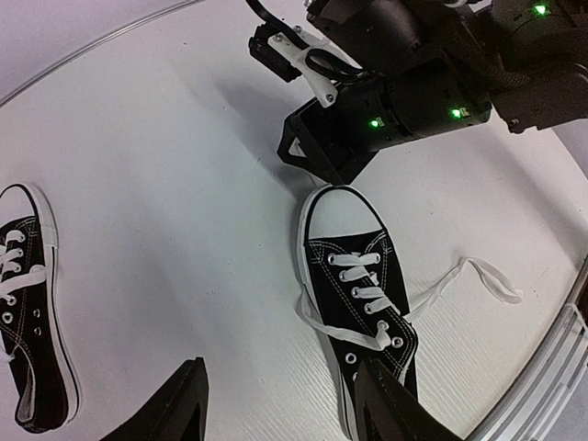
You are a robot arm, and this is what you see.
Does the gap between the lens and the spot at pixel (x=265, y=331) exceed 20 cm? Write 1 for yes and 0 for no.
1
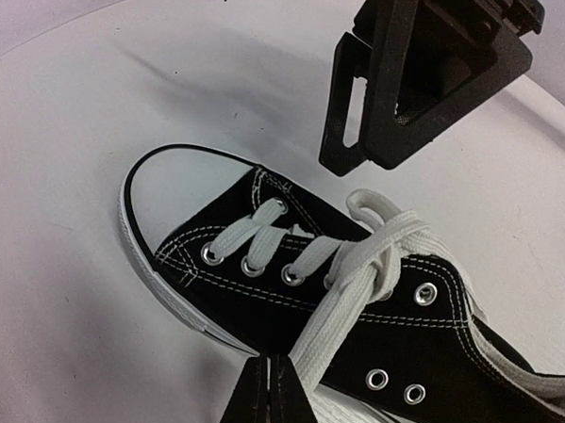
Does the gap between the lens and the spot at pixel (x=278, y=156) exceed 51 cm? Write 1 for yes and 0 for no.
0
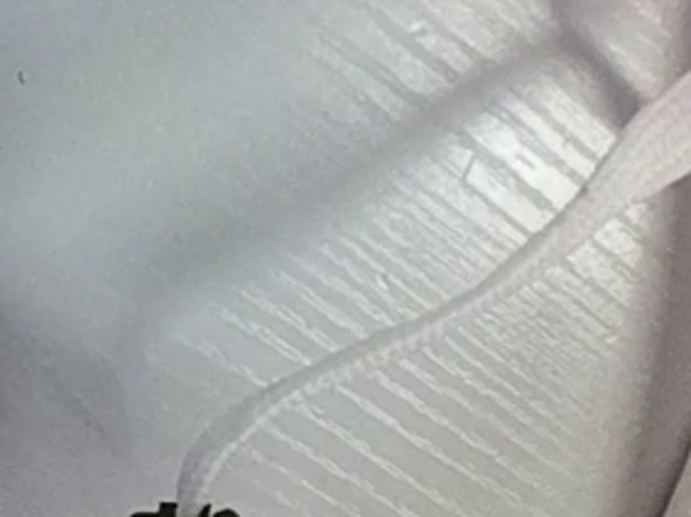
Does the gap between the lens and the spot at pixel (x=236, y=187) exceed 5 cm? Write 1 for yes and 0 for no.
1
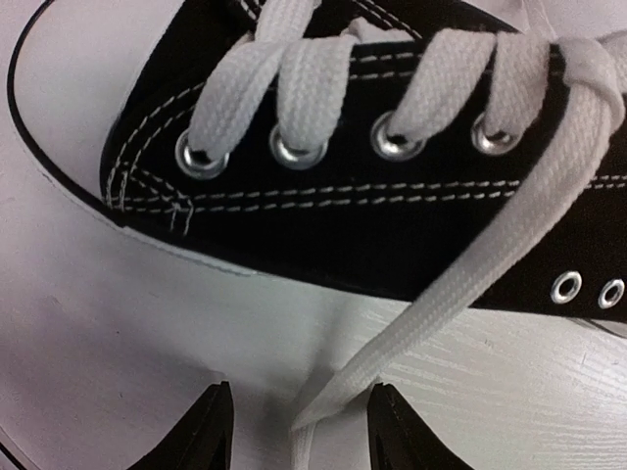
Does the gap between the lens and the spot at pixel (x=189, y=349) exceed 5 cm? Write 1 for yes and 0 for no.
1
